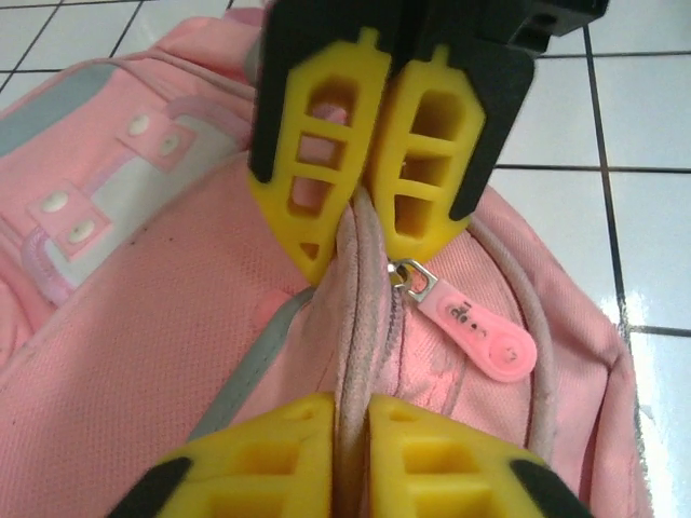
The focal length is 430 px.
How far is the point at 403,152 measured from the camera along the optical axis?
0.097m

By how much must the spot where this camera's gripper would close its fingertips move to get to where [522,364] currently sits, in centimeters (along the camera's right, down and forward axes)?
(4.1, -1.0, 0.7)

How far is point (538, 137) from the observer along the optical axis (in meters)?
0.274

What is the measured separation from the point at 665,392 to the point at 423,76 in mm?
200

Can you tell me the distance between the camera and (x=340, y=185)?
0.101 m

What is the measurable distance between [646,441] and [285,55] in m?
0.219

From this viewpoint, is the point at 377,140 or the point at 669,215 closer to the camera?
the point at 377,140

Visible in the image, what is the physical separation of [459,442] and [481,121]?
6.6cm

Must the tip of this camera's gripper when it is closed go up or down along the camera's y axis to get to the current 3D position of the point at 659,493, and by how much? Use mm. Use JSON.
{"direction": "down", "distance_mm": 65}

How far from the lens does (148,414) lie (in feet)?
0.424

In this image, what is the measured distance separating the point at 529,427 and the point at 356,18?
0.098 metres

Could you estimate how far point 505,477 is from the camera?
0.060 meters

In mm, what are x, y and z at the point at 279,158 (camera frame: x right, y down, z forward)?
(-15, -24, 97)

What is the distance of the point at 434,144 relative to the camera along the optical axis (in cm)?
9.6

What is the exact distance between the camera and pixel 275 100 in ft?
0.297

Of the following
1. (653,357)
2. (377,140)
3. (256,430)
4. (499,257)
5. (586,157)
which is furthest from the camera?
(586,157)

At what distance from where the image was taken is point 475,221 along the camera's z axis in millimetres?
135

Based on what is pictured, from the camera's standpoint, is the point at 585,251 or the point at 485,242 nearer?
the point at 485,242

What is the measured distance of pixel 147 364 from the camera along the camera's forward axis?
0.137 metres

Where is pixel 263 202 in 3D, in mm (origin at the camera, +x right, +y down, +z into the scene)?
(-19, -14, 103)

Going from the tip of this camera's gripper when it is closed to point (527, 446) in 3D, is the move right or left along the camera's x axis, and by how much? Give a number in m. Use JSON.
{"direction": "right", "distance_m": 0.042}

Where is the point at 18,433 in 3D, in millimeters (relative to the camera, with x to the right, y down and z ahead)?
(-104, 55, 136)

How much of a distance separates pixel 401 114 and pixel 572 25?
6.0 centimetres

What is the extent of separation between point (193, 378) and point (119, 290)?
0.051m

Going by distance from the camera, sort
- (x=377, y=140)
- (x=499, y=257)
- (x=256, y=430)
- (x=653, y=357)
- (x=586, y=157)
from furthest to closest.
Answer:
(x=586, y=157) → (x=653, y=357) → (x=499, y=257) → (x=377, y=140) → (x=256, y=430)

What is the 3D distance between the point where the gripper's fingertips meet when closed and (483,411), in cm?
3.3

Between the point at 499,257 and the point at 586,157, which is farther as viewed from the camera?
the point at 586,157
